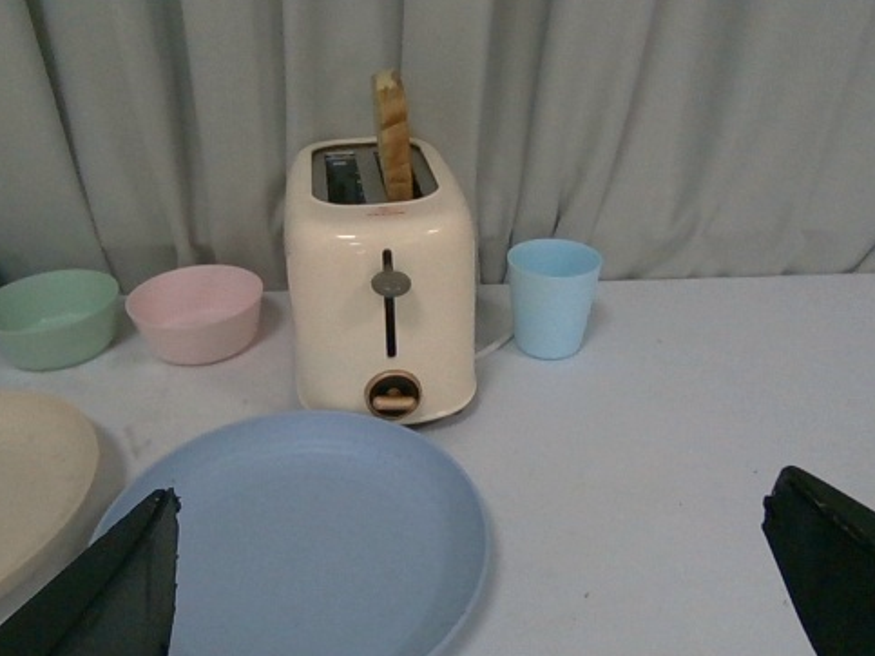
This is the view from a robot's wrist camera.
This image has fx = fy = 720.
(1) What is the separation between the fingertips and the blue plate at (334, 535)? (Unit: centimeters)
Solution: Approximately 35.7 centimeters.
